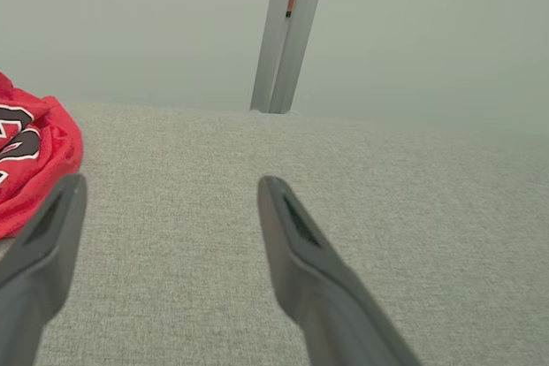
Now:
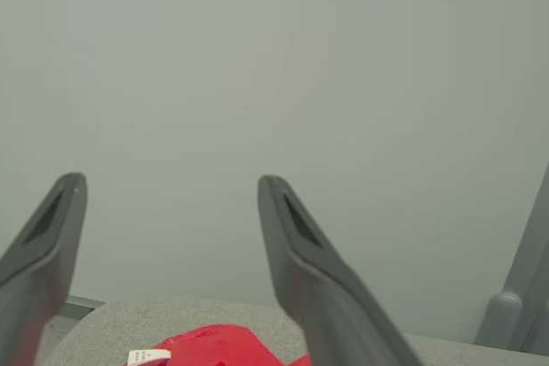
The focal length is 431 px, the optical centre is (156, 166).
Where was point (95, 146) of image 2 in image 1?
out of view
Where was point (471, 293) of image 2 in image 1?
[228, 114]
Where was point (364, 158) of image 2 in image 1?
out of view
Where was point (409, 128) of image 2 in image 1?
out of view
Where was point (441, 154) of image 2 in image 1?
out of view
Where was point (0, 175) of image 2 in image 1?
out of view
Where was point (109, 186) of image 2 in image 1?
out of view
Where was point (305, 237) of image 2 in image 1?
on the gripper
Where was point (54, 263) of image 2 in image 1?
on the gripper
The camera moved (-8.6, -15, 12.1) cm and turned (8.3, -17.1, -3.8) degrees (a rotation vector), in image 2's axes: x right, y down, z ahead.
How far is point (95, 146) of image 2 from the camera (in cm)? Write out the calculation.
Same point in image 1: out of view, so can't triangulate
Depth by eye ≈ 69.9 cm
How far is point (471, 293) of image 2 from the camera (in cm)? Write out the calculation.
Same point in image 1: (228, 114)
Lens distortion: too large to triangulate
Depth by eye ≈ 59.9 cm
